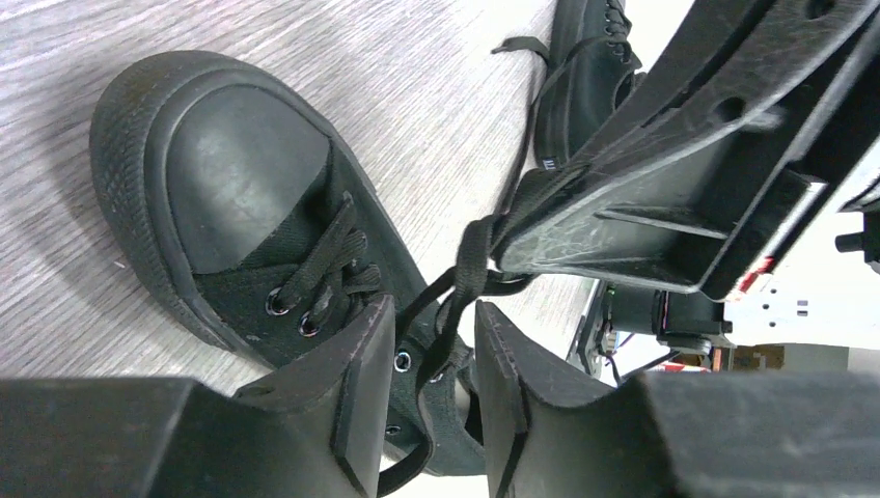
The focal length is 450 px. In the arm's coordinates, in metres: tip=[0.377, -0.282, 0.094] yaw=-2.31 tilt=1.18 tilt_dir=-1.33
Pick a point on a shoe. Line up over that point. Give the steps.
Shoe: pixel (264, 248)
Spot straight below the gripper: (288, 292)
Error right in the picture ~ -0.042 m
Error up in the picture ~ 0.019 m
Picture right, in the arm's axes = (cos(yaw), sin(yaw)) = (cos(-2.31), sin(-2.31)) = (-0.674, -0.739)
Picture up, in the arm's axes = (-sin(yaw), cos(yaw)) = (0.739, -0.674)
Move = error right * picture right + error up * picture up = -0.042 * (-0.674, -0.739) + 0.019 * (0.739, -0.674) = (0.042, 0.018) m
New position = tip + move = (0.377, -0.282) + (0.042, 0.018) = (0.419, -0.264) m
Length of the move = sqrt(0.042**2 + 0.018**2) = 0.046 m
Lined up before moving (within 0.02 m)? 0.046 >= 0.02, so no
